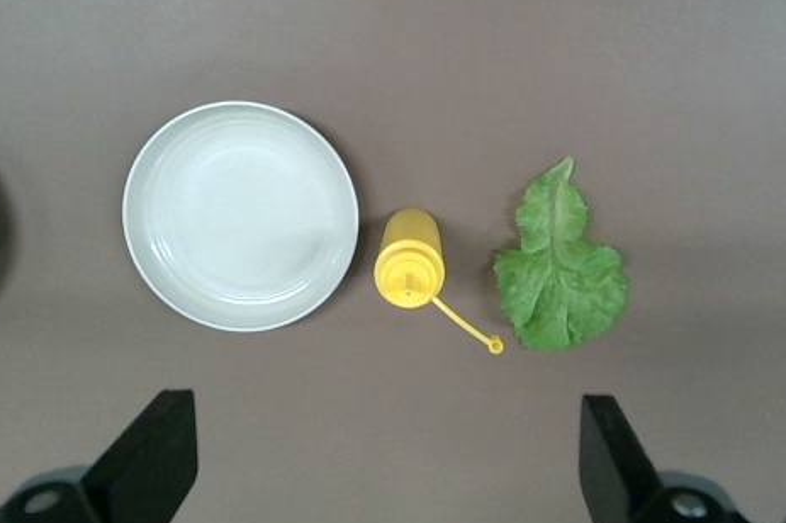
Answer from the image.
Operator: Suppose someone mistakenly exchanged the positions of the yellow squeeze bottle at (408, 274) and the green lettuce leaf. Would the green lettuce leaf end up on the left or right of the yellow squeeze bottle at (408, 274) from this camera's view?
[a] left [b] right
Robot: [a] left
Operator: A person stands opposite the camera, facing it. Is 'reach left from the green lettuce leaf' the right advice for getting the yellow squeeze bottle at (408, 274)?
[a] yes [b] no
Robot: [b] no
